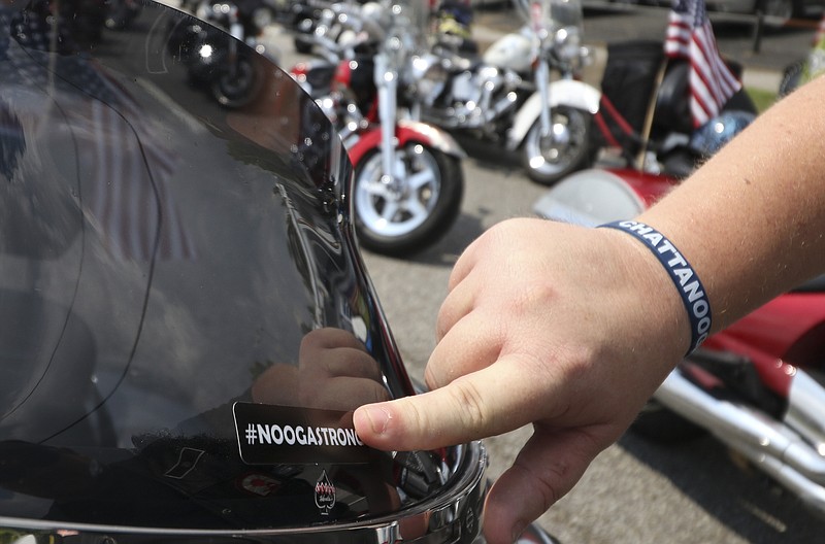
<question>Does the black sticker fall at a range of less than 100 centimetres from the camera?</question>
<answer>Yes.</answer>
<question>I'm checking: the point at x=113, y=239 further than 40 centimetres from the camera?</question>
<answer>Yes.</answer>
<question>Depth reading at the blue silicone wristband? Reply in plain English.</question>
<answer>Relative to the camera, the blue silicone wristband sits at a depth of 65.5 centimetres.</answer>
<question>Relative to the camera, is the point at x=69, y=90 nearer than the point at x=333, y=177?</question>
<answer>Yes.</answer>
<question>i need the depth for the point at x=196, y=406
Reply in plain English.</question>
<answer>In this image, the depth of the point at x=196, y=406 is roughly 57.4 centimetres.</answer>
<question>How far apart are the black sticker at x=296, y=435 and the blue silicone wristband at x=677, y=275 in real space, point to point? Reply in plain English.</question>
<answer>The distance from the black sticker at x=296, y=435 to the blue silicone wristband at x=677, y=275 is 19.7 centimetres.</answer>
